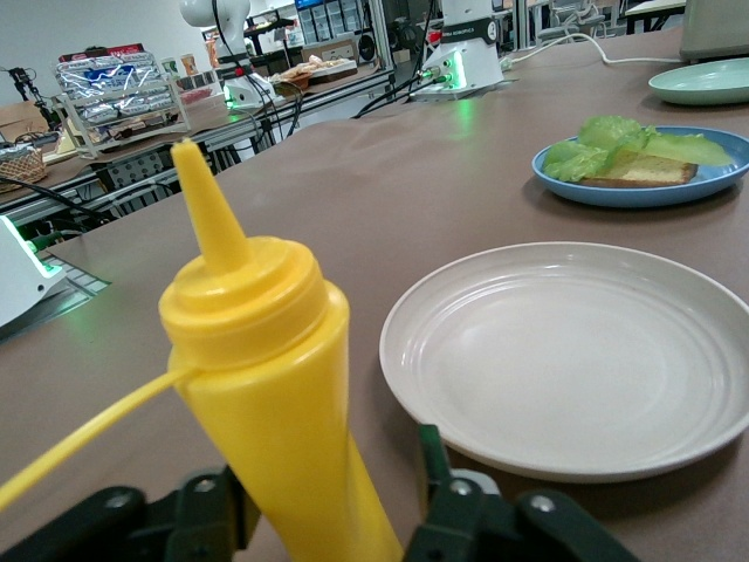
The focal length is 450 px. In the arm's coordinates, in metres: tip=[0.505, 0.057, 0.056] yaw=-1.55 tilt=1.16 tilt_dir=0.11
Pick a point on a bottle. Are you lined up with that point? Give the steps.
Bottle: at (275, 399)
Spot straight below the gripper: (382, 537)
Offset right in the picture ≈ 0.000 m
Offset up in the picture ≈ -0.036 m, after correcting for the viewing angle (in raw pixels, the point is above the landing spot)
Picture right, in the arm's axes = (cos(yaw), sin(yaw)) = (cos(-1.55), sin(-1.55)) = (0.021, -1.000)
Picture up, in the arm's axes = (-sin(yaw), cos(yaw)) = (1.000, 0.021)
Move = offset right · picture right + offset up · picture up = 0.000 · (0.021, -1.000) + (-0.036) · (1.000, 0.021) = (-0.036, -0.001) m
New position = tip + move = (0.505, 0.057) + (-0.036, -0.001) = (0.469, 0.056) m
Length of the move = √((-0.036)² + (-0.001)²) = 0.036 m
Lined up (within 0.02 m)? 0.036 ≥ 0.02, so no
